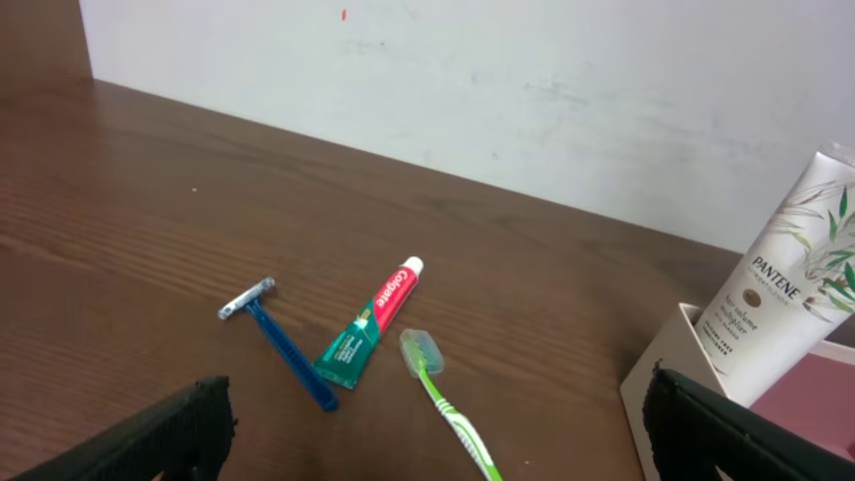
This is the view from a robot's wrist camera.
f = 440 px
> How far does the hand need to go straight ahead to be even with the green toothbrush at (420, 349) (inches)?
About 7.1 in
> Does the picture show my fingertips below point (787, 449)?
No
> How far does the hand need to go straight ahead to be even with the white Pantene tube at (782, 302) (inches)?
About 4.6 in
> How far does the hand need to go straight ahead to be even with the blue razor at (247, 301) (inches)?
About 7.7 in
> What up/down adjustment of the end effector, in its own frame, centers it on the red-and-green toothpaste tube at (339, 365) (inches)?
5.1 in down
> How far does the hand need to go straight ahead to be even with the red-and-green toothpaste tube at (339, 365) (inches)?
About 6.0 in
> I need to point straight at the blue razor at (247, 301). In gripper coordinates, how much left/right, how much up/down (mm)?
135 mm to the left; 108 mm down
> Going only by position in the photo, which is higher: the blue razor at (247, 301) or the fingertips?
The blue razor at (247, 301)
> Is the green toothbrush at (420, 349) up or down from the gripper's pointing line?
Down
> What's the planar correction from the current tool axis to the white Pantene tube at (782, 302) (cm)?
18.3 cm to the right; 5.5 cm down
